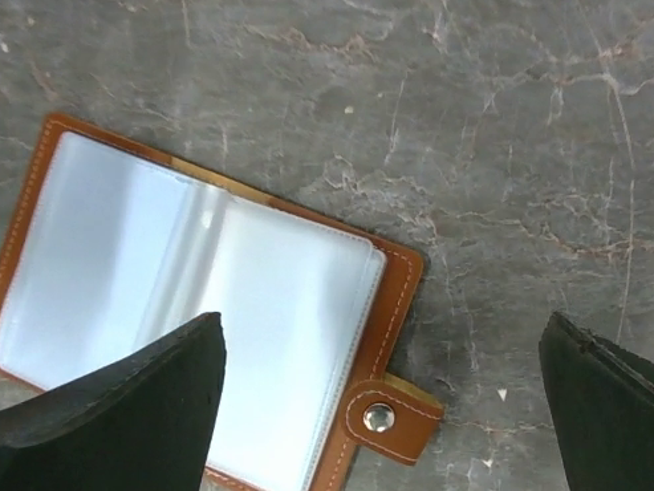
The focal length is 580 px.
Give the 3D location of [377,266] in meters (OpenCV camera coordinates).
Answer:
(0.017, 0.007, 0.186)

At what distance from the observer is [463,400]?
187 mm

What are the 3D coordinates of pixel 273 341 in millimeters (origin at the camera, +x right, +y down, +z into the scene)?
(-17, 33, 198)

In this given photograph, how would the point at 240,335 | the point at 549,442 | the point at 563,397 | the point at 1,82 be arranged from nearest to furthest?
the point at 563,397 → the point at 549,442 → the point at 240,335 → the point at 1,82

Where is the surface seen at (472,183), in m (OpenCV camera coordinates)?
(0.049, -0.020, 0.187)

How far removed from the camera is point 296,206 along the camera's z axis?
0.671 ft

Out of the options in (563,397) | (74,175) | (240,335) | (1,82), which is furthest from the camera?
(1,82)

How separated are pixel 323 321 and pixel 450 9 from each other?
0.11 meters

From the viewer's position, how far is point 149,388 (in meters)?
0.10

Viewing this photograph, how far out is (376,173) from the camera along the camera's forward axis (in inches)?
7.78

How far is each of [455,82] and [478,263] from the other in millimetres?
61

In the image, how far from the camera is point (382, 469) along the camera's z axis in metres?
0.20

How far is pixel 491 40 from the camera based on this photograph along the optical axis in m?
0.19

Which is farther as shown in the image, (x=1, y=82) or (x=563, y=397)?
(x=1, y=82)

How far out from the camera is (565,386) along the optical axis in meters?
0.12

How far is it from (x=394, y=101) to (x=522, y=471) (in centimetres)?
13.1

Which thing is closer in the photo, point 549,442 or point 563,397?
point 563,397

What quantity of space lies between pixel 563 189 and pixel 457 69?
0.05 meters

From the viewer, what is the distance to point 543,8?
7.13 inches

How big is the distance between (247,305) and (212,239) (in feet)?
0.09

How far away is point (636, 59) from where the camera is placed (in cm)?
17.2

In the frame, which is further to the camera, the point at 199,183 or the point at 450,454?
the point at 199,183

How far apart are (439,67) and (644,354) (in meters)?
0.12
